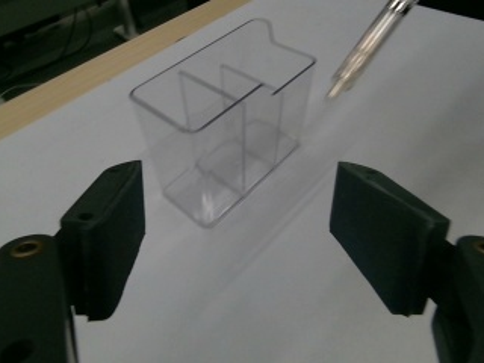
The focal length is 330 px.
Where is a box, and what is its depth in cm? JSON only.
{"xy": [223, 142], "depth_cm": 20.5}
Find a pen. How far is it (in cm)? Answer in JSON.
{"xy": [365, 46], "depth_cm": 16.2}
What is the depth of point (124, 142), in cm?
32.6
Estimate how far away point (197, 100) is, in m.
0.253
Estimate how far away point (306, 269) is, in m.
0.232
